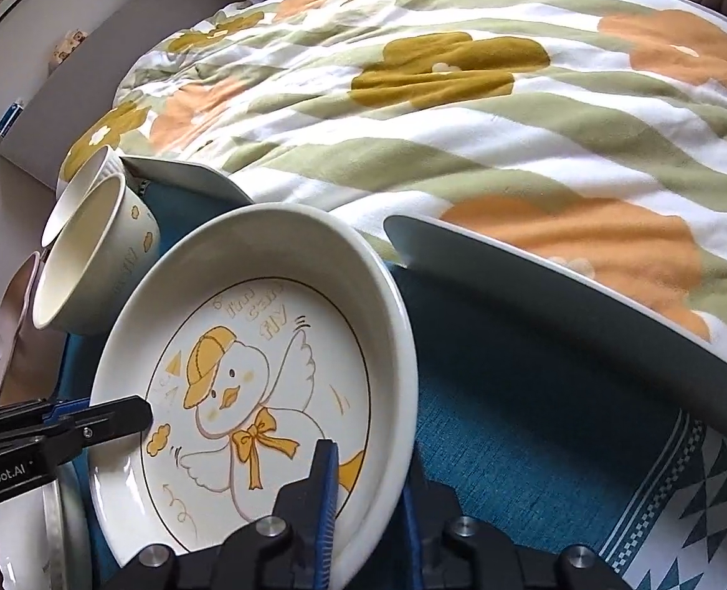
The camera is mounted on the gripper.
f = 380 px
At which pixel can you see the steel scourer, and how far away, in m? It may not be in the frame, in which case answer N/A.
N/A
